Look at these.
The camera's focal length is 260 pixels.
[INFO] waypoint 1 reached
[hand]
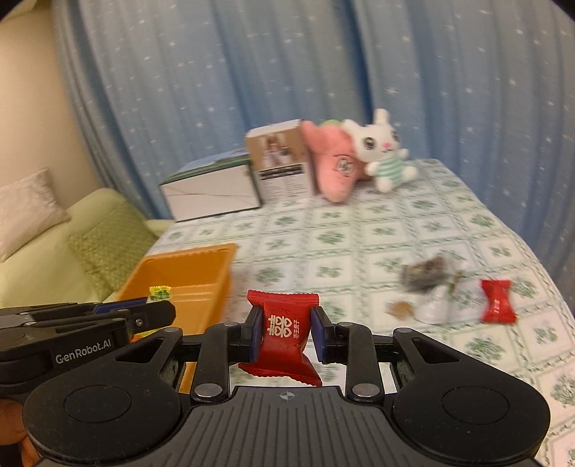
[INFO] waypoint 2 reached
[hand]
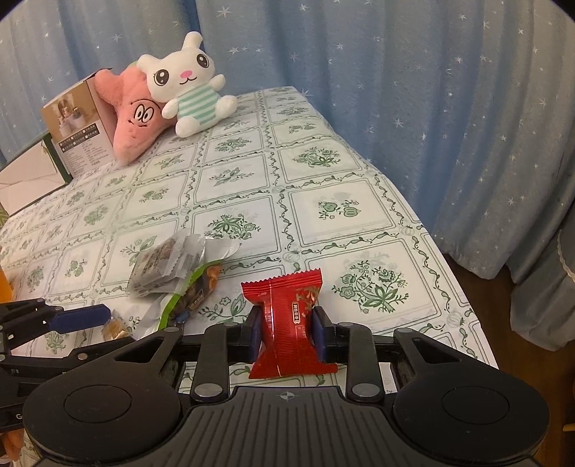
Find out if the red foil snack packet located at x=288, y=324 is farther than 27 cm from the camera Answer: nope
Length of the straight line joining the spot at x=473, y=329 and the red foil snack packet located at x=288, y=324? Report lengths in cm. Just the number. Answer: 13.4
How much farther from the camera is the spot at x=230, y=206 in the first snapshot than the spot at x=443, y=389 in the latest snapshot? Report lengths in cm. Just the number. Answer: 63.7
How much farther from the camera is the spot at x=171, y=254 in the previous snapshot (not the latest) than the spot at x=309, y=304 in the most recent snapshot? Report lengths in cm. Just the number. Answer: 33.2
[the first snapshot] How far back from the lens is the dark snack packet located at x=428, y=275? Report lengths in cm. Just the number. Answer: 32.3
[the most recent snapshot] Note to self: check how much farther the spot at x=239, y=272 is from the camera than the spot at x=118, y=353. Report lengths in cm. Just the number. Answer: 14.8
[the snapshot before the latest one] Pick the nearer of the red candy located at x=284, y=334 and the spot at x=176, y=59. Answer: red candy located at x=284, y=334
